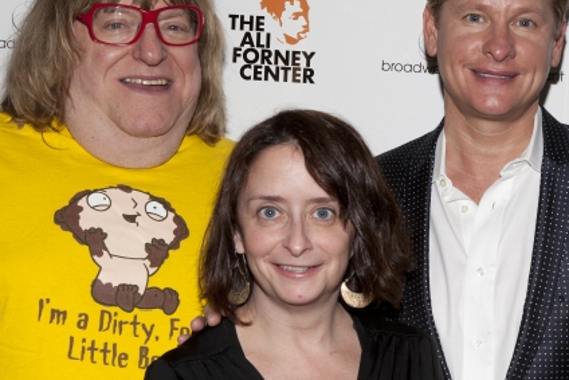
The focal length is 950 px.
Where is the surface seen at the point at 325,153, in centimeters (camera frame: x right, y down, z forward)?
(9, -8, 199)

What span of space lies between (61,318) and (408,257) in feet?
2.71

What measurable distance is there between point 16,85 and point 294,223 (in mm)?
988

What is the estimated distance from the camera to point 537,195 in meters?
2.46

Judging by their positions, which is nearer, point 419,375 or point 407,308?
point 419,375

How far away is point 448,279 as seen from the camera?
244cm

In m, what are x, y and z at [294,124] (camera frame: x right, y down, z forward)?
(0.02, -0.14, 2.04)

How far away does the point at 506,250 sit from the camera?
7.92 feet

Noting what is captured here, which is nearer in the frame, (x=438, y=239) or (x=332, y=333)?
(x=332, y=333)

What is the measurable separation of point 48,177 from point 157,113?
316 millimetres

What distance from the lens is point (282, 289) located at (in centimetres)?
195

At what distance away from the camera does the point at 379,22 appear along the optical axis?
10.5ft

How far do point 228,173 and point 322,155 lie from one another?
0.76 ft

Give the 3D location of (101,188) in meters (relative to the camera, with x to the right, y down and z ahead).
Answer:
(-0.46, 0.00, 2.37)

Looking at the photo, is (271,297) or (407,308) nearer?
(271,297)

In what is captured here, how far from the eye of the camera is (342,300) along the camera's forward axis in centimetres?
219

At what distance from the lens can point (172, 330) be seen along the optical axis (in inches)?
90.0

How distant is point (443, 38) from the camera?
2538 mm

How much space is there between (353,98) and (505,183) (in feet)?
2.78

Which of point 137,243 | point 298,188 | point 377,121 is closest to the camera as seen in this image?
point 298,188

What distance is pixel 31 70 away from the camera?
97.6 inches

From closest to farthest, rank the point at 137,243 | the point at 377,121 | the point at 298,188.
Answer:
the point at 298,188 < the point at 137,243 < the point at 377,121

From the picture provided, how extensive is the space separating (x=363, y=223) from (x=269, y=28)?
4.48 ft
